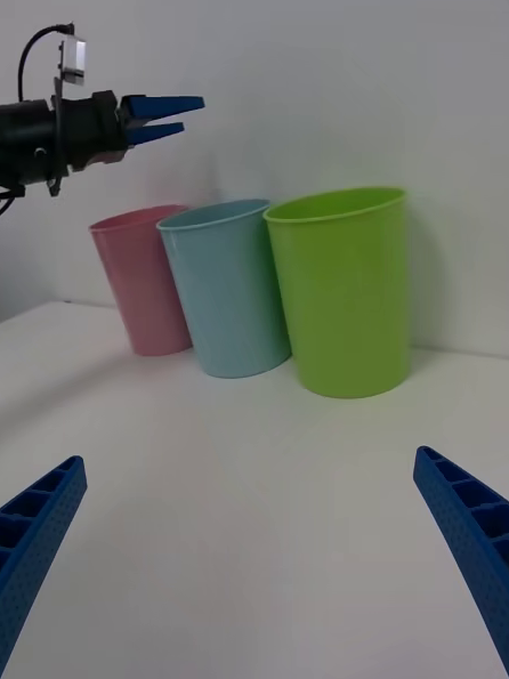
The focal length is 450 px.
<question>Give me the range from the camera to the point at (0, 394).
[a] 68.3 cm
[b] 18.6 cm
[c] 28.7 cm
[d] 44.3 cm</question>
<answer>a</answer>
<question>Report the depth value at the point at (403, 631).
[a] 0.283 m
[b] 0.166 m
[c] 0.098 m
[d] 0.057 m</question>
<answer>a</answer>
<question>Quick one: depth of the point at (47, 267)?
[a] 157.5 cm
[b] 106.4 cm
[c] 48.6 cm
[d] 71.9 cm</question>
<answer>b</answer>
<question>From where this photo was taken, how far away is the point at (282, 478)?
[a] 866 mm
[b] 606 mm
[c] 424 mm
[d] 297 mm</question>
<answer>c</answer>
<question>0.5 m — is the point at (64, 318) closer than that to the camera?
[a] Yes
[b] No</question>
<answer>b</answer>
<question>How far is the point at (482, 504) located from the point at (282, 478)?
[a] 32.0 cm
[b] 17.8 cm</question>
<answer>a</answer>
